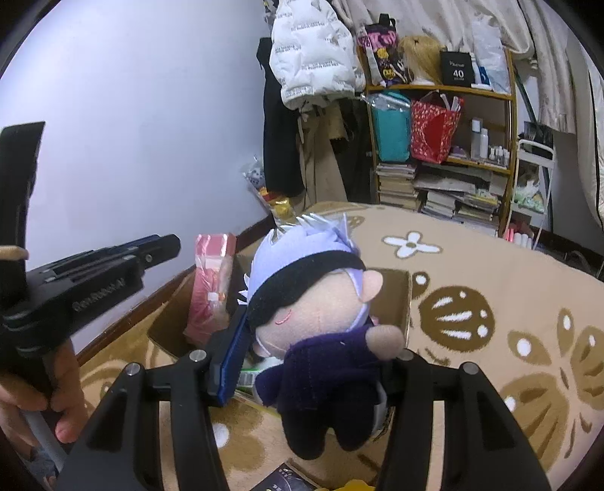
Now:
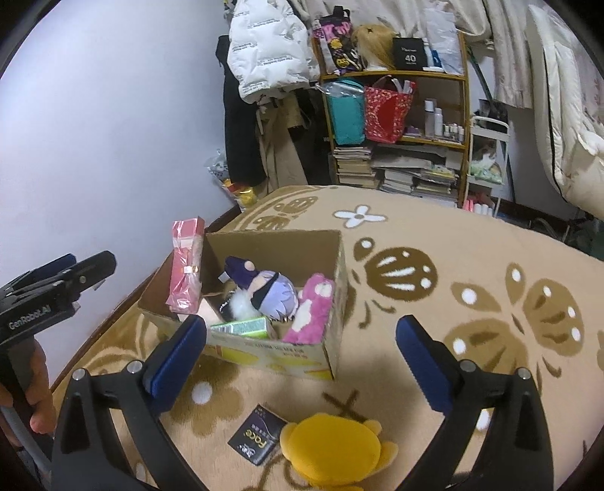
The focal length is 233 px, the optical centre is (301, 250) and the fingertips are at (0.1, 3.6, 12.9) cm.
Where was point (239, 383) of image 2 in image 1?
[261, 433]
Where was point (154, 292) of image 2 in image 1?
[166, 321]
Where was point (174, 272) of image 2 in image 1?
[195, 298]
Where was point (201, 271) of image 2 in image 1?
[228, 299]
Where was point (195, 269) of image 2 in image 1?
[222, 297]
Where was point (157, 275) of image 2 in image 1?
[173, 299]
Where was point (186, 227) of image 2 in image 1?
[213, 244]
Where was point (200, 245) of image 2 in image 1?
[230, 267]
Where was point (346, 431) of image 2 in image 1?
out of view
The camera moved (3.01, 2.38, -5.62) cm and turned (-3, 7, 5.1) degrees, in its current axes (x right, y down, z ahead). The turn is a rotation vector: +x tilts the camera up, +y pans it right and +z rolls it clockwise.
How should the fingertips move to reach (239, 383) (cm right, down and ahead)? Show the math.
Match in image 1: (261, 433)
Lens distortion: too large to triangulate
Depth by eye ≈ 25.5 cm
Right of the camera ≈ -8.0 cm
Down from the camera ≈ 17.0 cm
From the fingertips = (right, down, depth) − fingertips = (-8.0, 17.0, 25.5) − (0.1, 3.6, 12.9) = (-8.1, 13.4, 12.6) cm
Would the fingertips close on that exact spot? no
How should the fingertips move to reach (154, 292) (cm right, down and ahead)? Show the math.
Match in image 1: (166, 321)
Lens distortion: too large to triangulate
Depth by eye ≈ 26.8 cm
Right of the camera ≈ -20.1 cm
Down from the camera ≈ 5.7 cm
From the fingertips = (right, down, depth) − fingertips = (-20.1, 5.7, 26.8) − (0.1, 3.6, 12.9) = (-20.2, 2.1, 13.9) cm
Would the fingertips close on that exact spot? no
